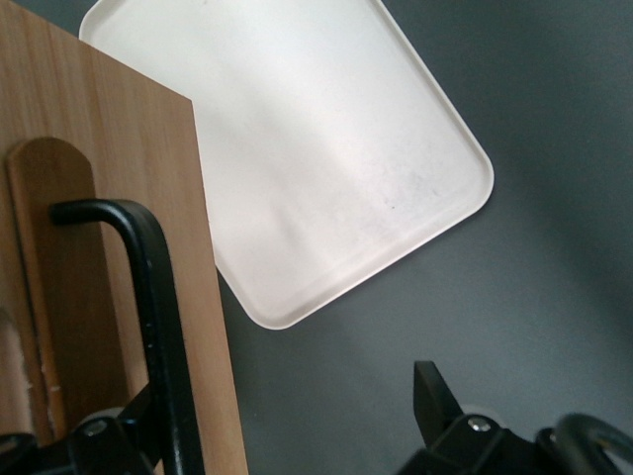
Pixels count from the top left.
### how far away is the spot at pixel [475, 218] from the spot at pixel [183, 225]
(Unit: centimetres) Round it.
25

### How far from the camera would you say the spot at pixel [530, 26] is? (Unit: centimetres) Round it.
31

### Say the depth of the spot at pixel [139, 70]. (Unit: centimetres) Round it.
39

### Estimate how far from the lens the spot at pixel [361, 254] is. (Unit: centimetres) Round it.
37

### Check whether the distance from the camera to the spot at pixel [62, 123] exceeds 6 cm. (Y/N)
Y.

